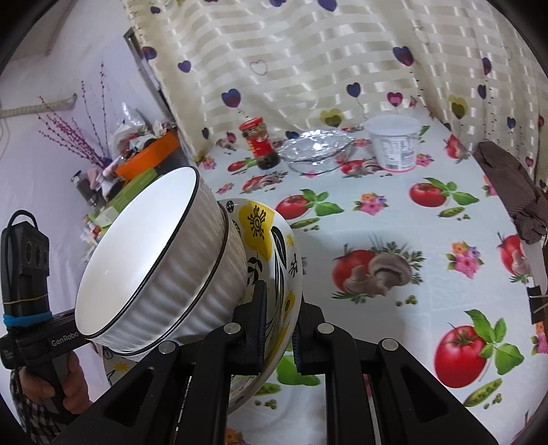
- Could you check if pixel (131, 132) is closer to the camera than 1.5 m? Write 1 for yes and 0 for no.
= 1
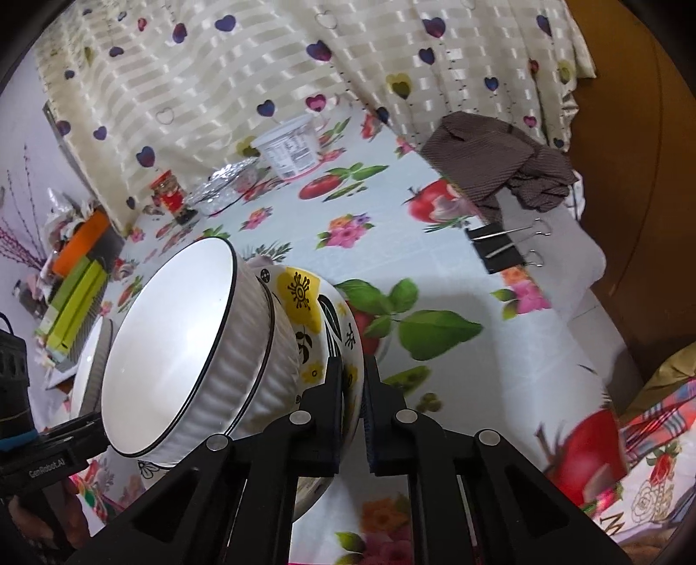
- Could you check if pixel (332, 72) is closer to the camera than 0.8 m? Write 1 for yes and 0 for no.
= 1
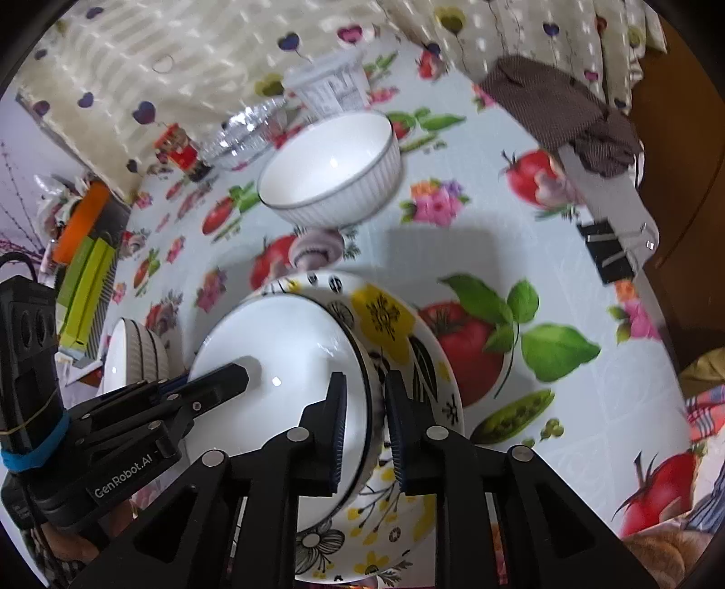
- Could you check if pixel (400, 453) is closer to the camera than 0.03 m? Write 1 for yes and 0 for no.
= 0
